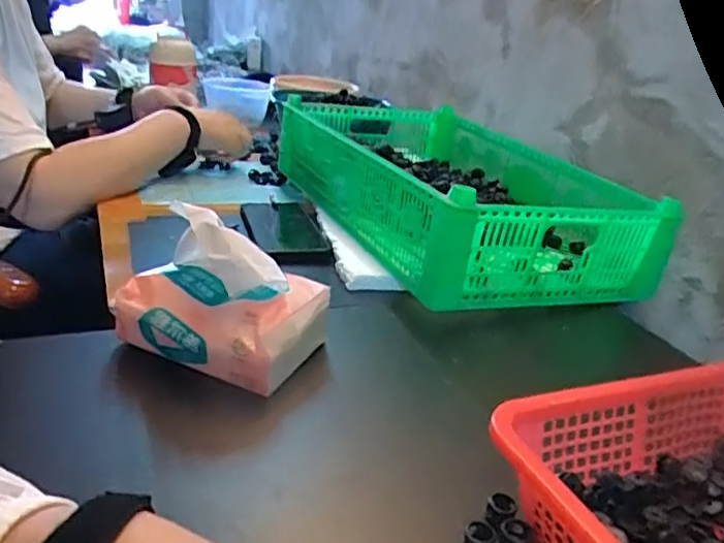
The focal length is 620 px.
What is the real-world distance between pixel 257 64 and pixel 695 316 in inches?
74.73

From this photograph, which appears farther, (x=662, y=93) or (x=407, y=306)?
(x=662, y=93)

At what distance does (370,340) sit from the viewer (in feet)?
1.731

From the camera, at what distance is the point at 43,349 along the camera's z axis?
0.465 m

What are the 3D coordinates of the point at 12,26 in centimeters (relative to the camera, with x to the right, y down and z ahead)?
(-47.0, -33.0, 83.2)

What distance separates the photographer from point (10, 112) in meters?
0.655

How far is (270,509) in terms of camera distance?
13.84 inches

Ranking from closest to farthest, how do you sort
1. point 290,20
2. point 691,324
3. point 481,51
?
point 691,324 < point 481,51 < point 290,20

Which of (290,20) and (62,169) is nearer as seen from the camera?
(62,169)

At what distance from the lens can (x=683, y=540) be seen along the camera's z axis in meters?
0.336

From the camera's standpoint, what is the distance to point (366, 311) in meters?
0.566

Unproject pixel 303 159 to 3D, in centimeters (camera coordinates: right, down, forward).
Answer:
(-7.7, -14.7, 81.1)

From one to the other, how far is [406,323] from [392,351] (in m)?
0.049

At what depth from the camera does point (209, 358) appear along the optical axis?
434mm

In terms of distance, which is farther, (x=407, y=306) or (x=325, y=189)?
(x=325, y=189)

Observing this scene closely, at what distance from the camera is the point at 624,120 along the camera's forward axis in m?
0.739

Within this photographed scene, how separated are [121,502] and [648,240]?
563 mm

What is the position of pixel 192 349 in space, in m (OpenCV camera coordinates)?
(-0.120, 0.055, 0.436)

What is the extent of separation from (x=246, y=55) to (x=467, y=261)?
5.756ft

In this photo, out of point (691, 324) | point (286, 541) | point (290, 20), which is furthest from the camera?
point (290, 20)

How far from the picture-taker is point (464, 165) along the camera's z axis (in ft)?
3.164

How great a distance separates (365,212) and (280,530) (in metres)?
0.415

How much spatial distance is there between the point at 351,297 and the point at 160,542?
387mm
